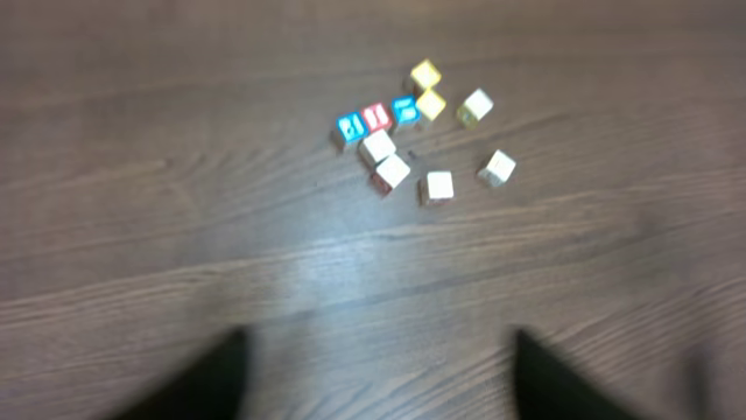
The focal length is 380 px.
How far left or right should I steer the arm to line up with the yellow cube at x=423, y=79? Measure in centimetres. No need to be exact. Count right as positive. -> 6
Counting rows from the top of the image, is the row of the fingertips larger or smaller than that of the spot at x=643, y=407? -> Smaller.
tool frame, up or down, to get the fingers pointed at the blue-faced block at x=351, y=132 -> down
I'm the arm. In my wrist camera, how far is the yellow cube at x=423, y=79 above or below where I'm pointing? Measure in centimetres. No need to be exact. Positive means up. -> 1
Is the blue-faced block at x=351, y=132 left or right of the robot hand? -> left
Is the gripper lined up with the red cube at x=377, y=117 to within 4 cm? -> Yep.
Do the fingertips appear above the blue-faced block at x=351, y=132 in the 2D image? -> Nope.
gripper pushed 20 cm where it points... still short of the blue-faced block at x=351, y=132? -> Yep.
